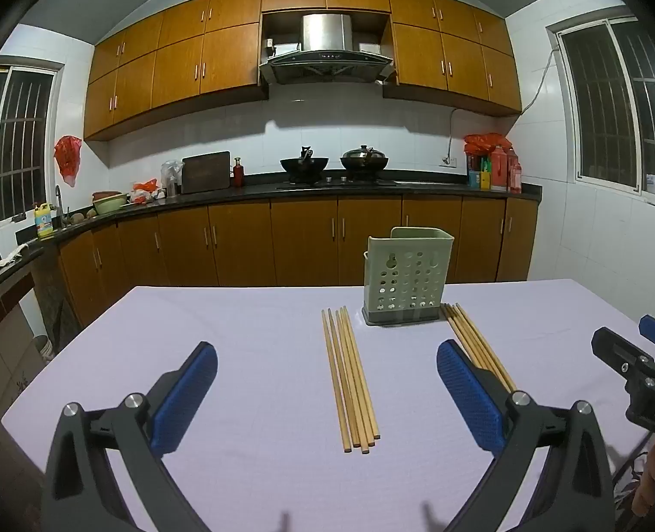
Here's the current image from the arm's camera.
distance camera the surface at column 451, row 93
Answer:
1.48 m
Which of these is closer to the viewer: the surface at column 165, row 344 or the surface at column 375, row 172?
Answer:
The surface at column 165, row 344
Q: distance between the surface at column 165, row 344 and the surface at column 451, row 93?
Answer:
2.14 m
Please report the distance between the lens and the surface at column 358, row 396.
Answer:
0.27 m
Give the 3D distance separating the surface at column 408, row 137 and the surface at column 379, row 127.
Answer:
0.25 m
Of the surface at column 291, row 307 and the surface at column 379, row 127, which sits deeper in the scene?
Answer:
The surface at column 379, row 127
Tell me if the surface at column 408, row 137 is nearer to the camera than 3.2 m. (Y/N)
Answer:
Y
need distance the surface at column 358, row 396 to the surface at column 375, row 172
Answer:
1.63 m
